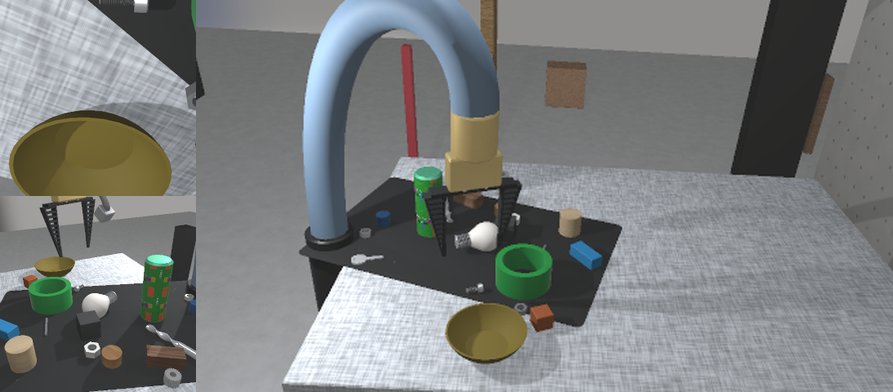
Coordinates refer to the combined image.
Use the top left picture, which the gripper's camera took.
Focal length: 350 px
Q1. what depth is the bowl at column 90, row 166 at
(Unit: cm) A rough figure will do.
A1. About 31 cm.

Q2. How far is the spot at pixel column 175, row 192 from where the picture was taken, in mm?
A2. Looks like 332 mm.

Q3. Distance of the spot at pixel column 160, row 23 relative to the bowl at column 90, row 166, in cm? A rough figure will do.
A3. About 15 cm.

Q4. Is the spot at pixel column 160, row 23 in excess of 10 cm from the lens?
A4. yes

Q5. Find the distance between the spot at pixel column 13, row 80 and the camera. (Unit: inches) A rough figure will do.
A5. It's 10 in away.

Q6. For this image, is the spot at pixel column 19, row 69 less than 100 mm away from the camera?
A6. no

